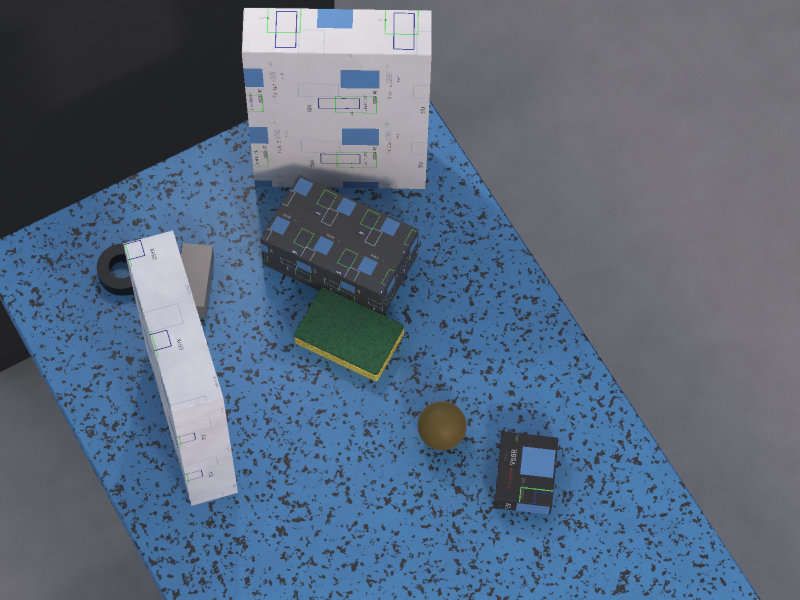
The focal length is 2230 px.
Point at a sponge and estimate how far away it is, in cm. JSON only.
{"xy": [349, 334], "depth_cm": 261.6}
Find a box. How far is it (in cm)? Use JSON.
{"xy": [182, 367], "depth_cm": 231.5}
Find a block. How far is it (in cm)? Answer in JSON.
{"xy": [199, 273], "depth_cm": 263.9}
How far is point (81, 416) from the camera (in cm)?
259.4
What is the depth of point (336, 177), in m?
2.703
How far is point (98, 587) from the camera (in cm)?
326.7
